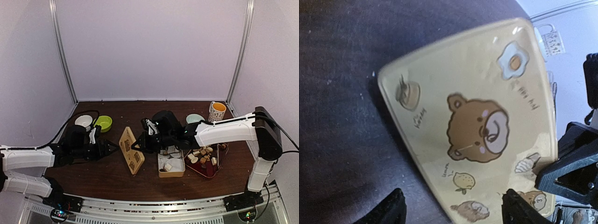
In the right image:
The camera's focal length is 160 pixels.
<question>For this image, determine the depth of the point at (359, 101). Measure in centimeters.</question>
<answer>About 11.1 centimeters.</answer>
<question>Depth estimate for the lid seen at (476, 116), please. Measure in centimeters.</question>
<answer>It's 10.4 centimeters away.</answer>
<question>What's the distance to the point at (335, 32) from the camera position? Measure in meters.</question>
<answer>The camera is 0.094 meters from the point at (335, 32).</answer>
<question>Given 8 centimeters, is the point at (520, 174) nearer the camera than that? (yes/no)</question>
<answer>no</answer>
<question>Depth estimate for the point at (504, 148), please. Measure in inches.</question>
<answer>Approximately 4.2 inches.</answer>
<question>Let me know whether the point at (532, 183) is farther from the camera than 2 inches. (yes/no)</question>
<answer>yes</answer>
